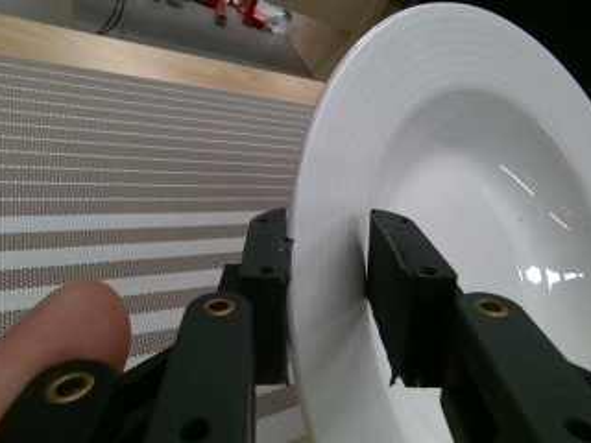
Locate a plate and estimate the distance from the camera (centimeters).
<475, 213>, 16.9 centimetres

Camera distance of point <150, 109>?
32.2 centimetres

